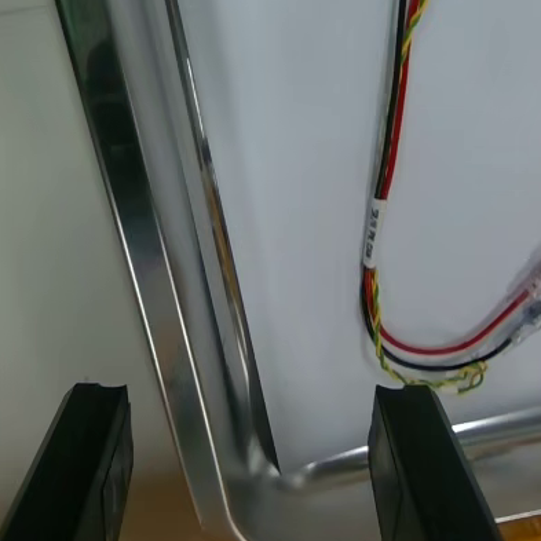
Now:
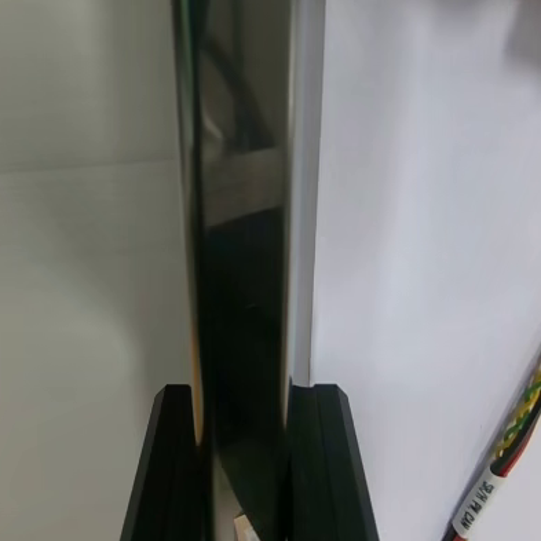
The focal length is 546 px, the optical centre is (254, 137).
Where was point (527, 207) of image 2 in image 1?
out of view
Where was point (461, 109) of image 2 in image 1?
out of view
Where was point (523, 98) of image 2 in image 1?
out of view
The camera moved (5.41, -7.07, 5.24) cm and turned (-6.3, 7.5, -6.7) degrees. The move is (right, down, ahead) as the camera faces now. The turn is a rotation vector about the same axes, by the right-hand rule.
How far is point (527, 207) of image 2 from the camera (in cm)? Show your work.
In image 1: out of view, so can't triangulate
Depth by eye ~ 13.4 cm
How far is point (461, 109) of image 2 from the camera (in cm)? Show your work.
In image 1: out of view, so can't triangulate
Depth by eye ~ 11.9 cm
